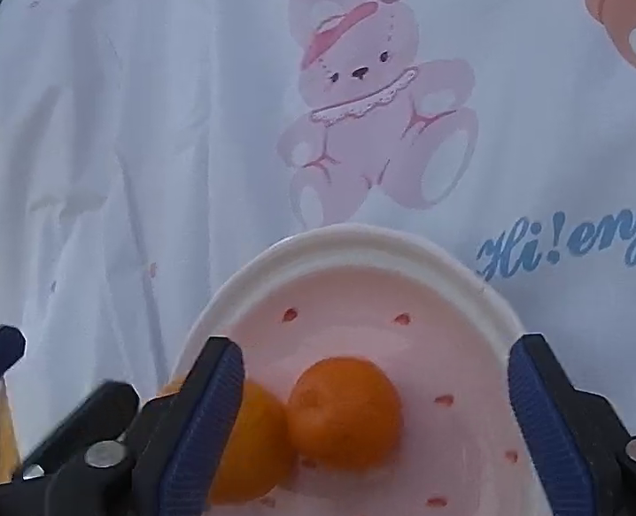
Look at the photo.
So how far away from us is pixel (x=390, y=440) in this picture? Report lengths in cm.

The depth is 18.9 centimetres.

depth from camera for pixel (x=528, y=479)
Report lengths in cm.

Around 15.4 centimetres.

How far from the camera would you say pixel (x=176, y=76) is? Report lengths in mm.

Maybe 352 millimetres.

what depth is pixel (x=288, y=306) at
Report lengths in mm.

248 millimetres, roughly.

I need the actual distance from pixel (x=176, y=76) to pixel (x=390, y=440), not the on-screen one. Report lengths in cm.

Around 27.8 centimetres, point to point.

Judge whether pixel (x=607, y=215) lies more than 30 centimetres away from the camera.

no

